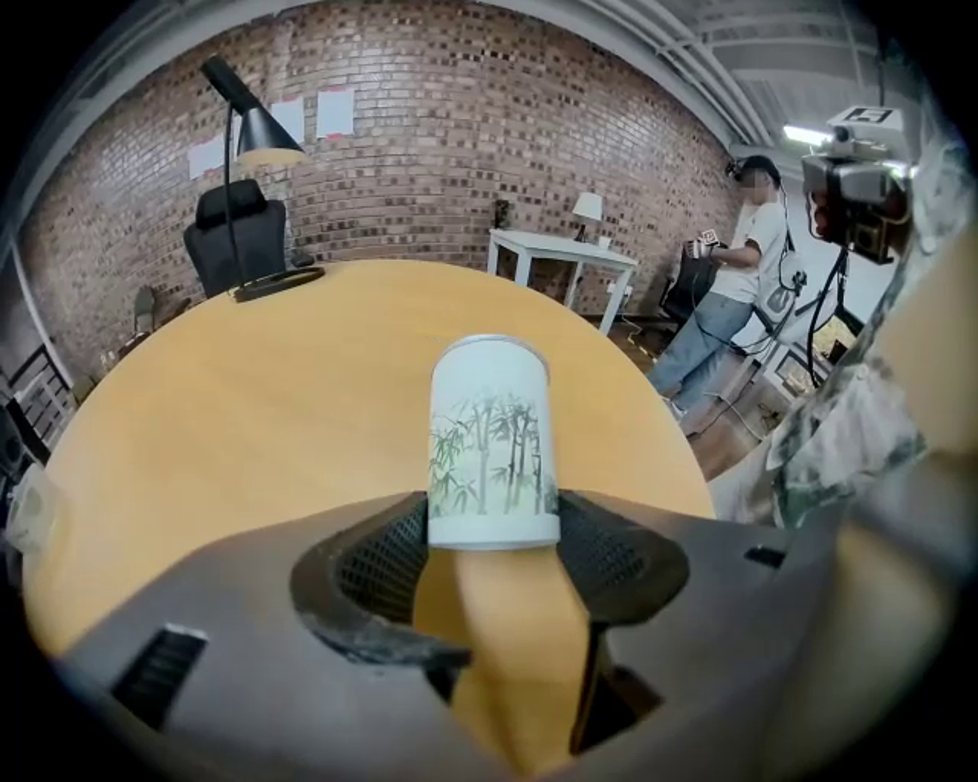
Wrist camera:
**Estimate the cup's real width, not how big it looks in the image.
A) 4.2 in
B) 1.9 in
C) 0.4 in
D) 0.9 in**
B

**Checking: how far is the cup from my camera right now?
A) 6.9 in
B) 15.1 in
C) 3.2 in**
C

